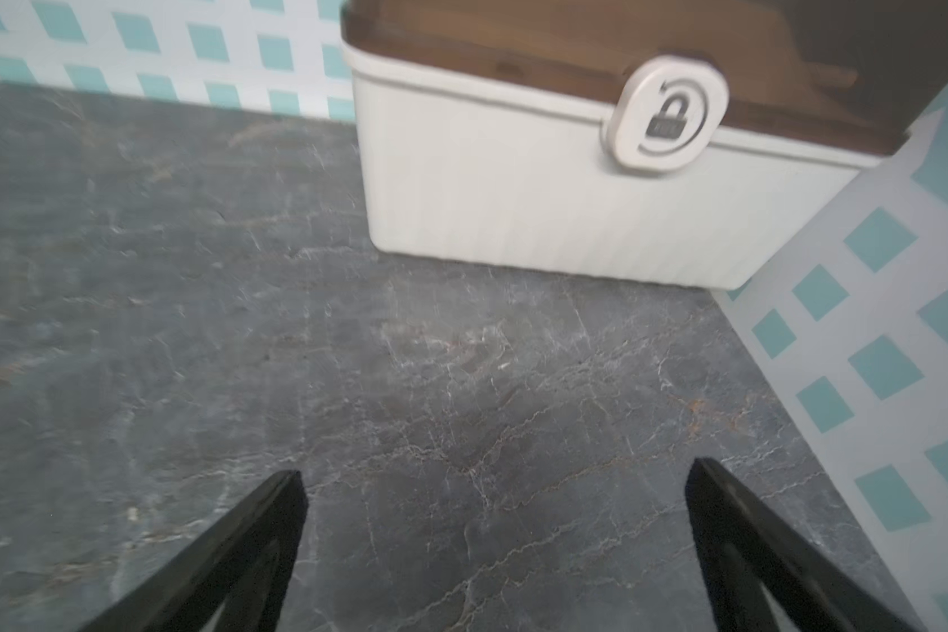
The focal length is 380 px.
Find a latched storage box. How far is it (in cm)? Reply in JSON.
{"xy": [539, 192], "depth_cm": 23.5}
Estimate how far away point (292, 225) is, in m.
0.285
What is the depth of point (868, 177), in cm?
25.0
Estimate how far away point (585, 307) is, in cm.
28.7
